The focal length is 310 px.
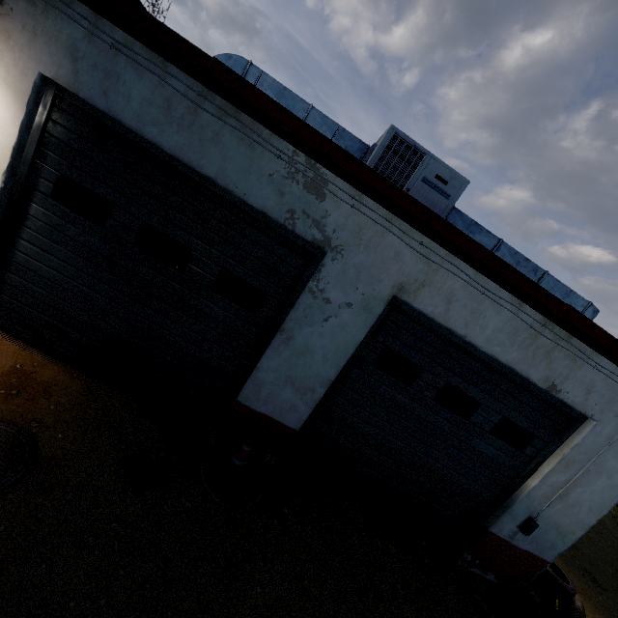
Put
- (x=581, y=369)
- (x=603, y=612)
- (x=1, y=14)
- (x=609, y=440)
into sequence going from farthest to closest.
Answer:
(x=603, y=612) → (x=609, y=440) → (x=581, y=369) → (x=1, y=14)

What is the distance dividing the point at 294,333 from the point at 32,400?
3181 millimetres

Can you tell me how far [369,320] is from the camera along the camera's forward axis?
13.2ft

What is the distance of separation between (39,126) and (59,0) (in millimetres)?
1227

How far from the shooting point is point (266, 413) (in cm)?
439

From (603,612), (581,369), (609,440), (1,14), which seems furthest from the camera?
(603,612)

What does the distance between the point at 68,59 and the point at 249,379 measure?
4.10 metres

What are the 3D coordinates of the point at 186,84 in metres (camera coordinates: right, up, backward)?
(-1.30, 2.39, -3.29)

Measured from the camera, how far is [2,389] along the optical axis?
356 centimetres

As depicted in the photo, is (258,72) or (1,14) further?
(258,72)

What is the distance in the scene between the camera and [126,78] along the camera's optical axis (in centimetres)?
329

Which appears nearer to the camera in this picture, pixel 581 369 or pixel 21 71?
pixel 21 71

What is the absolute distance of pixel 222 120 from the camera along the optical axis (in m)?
3.38

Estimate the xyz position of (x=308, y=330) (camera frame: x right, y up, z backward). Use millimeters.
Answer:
(-6, -286, -4062)

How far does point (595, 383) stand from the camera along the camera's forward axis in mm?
4309

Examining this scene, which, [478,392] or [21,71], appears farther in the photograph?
[478,392]

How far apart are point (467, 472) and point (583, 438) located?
5.61ft

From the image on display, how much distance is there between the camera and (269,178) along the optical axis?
3.56 m

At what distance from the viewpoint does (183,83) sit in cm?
328

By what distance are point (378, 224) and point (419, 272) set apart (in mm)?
806

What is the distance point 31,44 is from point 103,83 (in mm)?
765

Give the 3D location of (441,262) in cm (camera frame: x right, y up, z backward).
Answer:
(165, 58, -384)

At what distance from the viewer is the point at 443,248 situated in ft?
12.4
